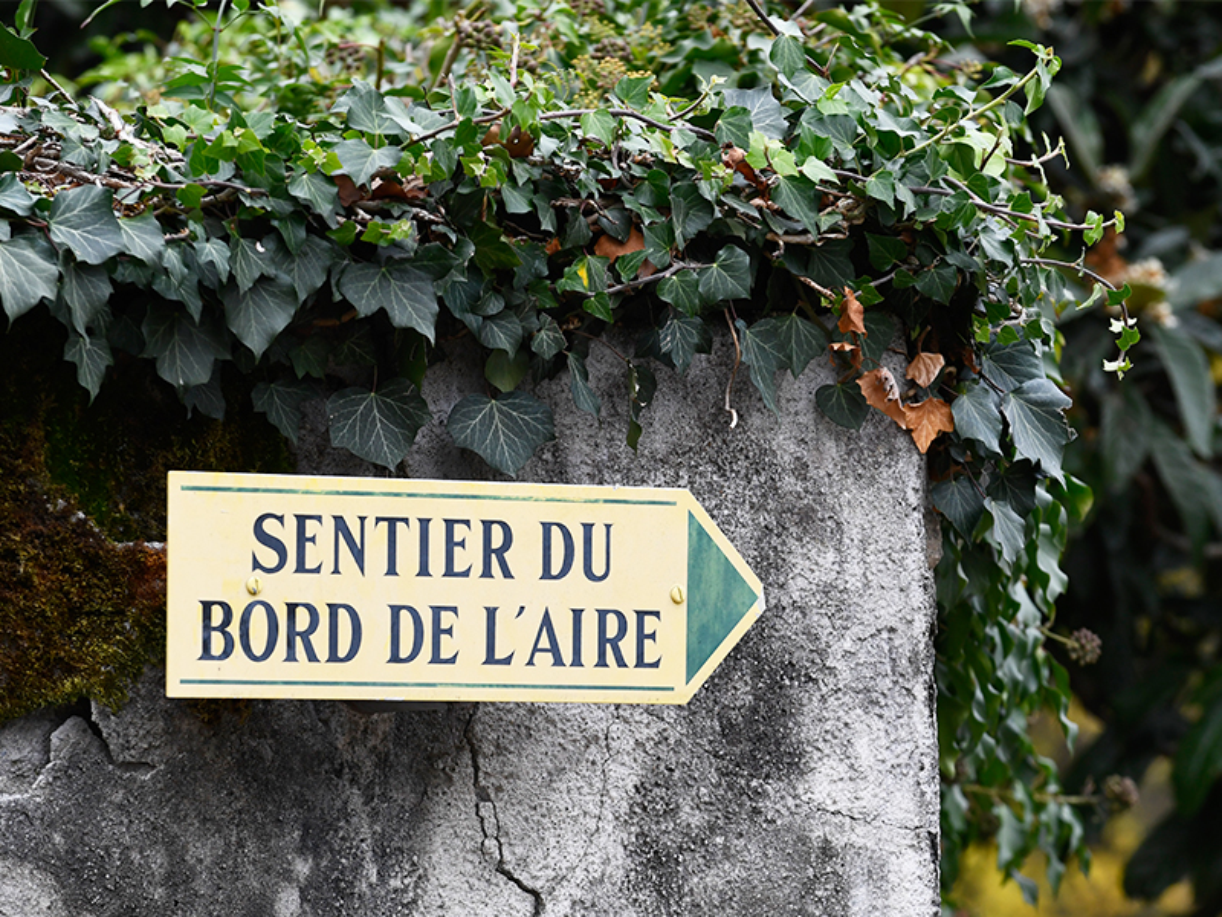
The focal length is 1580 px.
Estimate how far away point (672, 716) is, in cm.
111.7
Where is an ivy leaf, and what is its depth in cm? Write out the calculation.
Pixel: (501, 428)
Endpoints: (446, 424), (555, 431)
Size in the image = √((555 − 446)² + (431 − 424)²) = 109 px
True size ≈ 7.4 cm
Distance from the camera = focal length × true size ÷ size in the image = 1580 × 7.4 ÷ 109 = 107.3 cm
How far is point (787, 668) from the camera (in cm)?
112.8
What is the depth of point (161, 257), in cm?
100.4
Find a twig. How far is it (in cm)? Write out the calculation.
Pixel: (733, 370)
Endpoints: (727, 309), (732, 428)
Size in the image = √((732 − 727)² + (428 − 309)²) = 119 px
True size ≈ 8.4 cm
Distance from the camera = focal length × true size ÷ size in the image = 1580 × 8.4 ÷ 119 = 111.5 cm
